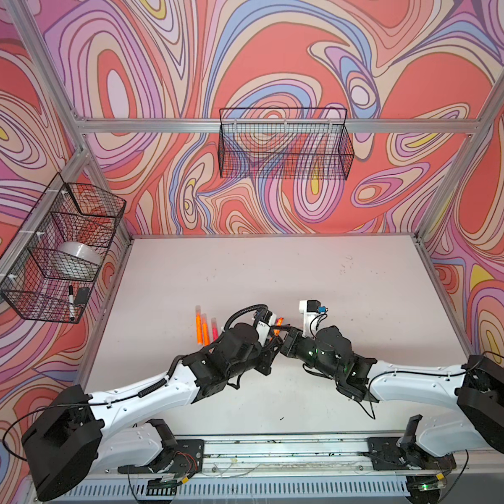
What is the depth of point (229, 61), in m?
0.83
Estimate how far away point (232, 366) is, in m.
0.61
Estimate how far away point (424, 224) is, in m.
1.24
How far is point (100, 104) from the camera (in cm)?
88.6
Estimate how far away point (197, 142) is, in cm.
98.9
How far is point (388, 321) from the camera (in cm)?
100.0
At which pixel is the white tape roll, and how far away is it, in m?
(80, 253), 0.743 m
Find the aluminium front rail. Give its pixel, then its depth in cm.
(310, 454), 75.9 cm
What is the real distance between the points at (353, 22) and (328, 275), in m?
0.73
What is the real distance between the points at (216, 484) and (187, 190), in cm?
89.6
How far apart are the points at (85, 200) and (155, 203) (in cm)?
24.0
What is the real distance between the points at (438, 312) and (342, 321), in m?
0.33
